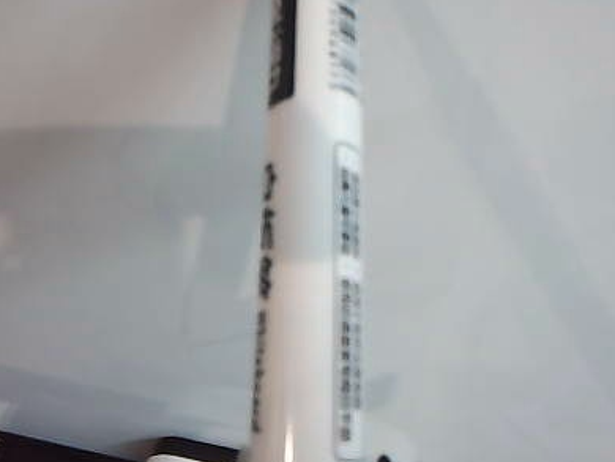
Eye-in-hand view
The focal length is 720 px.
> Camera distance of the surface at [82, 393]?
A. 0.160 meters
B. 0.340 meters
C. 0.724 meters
B
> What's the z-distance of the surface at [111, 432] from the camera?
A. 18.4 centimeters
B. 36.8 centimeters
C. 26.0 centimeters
B
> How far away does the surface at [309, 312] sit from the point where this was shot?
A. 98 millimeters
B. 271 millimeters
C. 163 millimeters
A
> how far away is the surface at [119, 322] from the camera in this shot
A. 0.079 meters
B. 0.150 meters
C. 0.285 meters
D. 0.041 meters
C
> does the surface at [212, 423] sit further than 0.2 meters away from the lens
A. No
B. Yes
B
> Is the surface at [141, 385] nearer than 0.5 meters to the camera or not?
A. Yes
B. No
A
